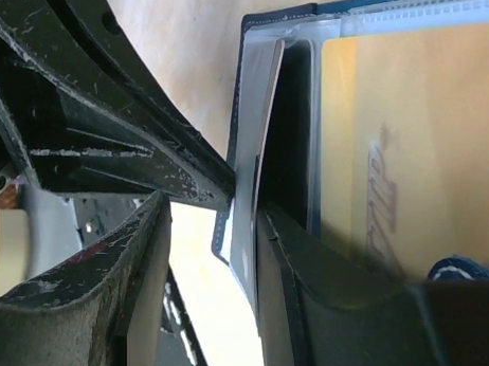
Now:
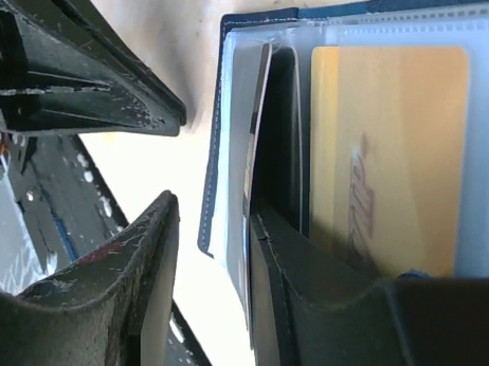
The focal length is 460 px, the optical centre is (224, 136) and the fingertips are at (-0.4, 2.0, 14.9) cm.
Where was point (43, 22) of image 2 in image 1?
[77, 84]
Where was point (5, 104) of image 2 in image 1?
[39, 163]
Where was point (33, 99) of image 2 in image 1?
[70, 159]
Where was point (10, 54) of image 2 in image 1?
[46, 110]
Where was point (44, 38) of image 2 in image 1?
[78, 101]
